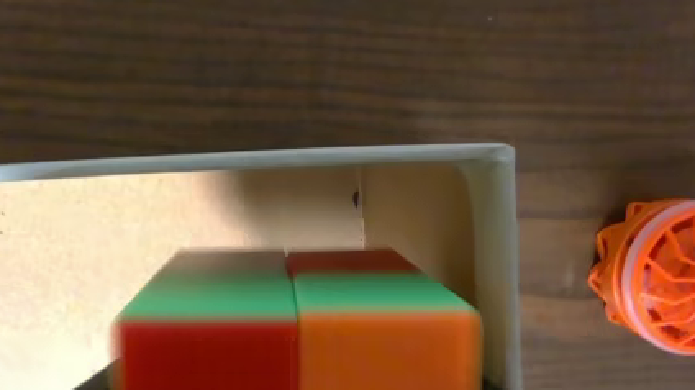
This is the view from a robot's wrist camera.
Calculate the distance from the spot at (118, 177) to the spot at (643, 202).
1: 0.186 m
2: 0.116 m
1
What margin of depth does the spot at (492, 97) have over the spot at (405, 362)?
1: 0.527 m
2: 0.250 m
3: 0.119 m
3
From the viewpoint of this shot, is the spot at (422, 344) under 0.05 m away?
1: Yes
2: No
2
